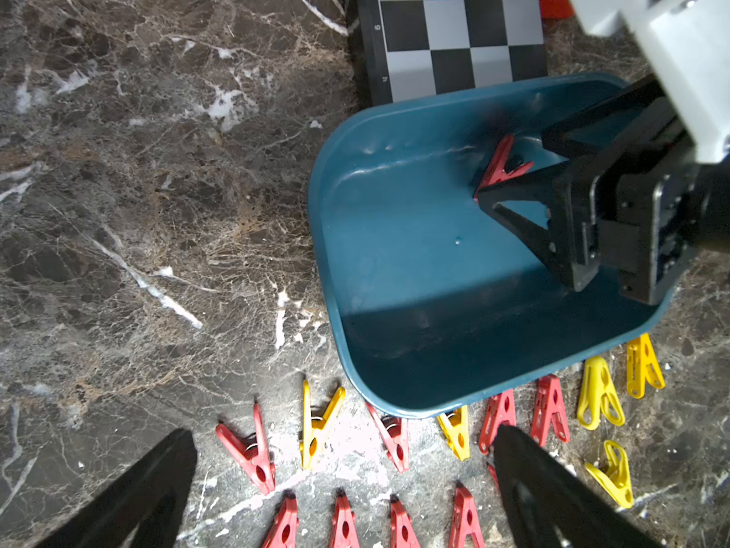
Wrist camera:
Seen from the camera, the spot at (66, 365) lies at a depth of 7 inches.
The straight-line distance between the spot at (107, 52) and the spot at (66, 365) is 7 inches.
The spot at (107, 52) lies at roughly 7 inches from the camera.
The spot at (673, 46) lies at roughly 5 inches from the camera.
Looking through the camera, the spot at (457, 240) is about 10 inches away.
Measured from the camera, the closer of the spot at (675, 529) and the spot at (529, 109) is the spot at (529, 109).
